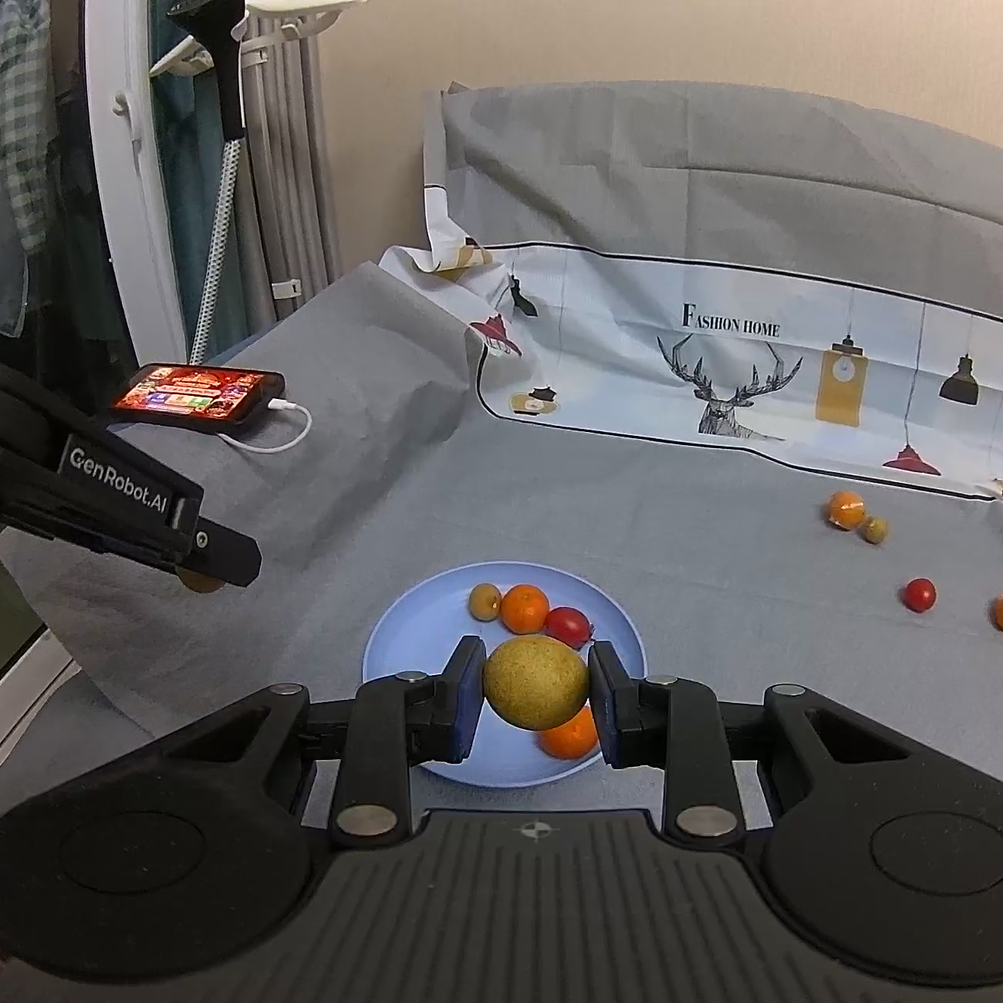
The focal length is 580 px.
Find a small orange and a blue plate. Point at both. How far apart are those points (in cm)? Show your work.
Small orange: pixel (524, 607), depth ≈ 42.4 cm
Blue plate: pixel (429, 618), depth ≈ 43.7 cm
Offset in the image plane ≈ 7.5 cm
Depth offset = 43.7 - 42.4 = 1.3 cm
Distance = √(offset in the image plane² + depth offset²) = √(7.5² + 1.3²) = 7.6 cm
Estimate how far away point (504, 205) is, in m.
0.69
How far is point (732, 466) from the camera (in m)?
0.61
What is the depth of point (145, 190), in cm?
76.0
